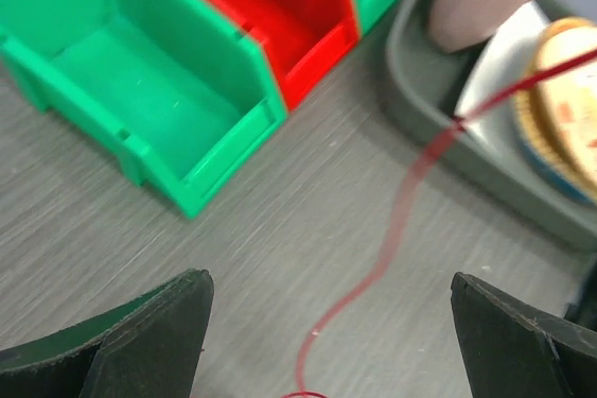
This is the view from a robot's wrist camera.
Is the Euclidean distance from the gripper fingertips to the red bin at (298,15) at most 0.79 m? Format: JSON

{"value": true}

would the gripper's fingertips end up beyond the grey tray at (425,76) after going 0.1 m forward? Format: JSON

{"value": false}

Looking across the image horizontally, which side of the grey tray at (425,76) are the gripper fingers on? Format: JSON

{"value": "left"}

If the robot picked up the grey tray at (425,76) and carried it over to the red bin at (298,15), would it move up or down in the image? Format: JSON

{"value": "up"}

